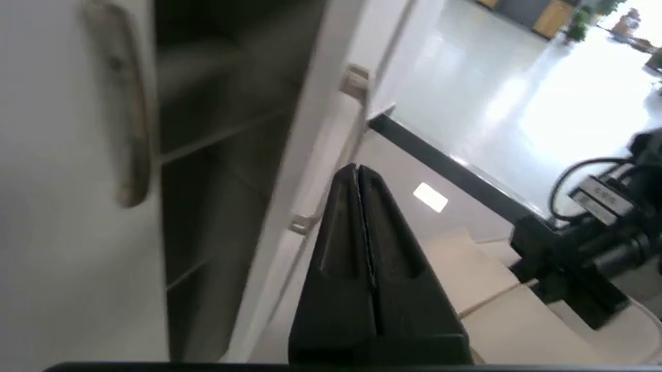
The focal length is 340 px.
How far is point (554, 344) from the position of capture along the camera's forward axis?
25.4cm

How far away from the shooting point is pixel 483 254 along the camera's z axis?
0.32m

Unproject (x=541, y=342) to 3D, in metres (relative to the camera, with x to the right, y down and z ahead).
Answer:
(0.161, 0.116, 0.256)

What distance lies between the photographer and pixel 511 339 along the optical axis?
10.20 inches

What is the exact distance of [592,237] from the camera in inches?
11.79

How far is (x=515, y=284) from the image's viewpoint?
0.29 meters

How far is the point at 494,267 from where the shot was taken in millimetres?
310

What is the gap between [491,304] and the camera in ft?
0.93

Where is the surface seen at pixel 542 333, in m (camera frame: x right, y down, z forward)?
(0.165, 0.111, 0.260)

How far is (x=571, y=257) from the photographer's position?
0.984ft

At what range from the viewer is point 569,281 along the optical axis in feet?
0.98

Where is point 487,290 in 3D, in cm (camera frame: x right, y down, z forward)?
(13.7, 8.8, 29.3)
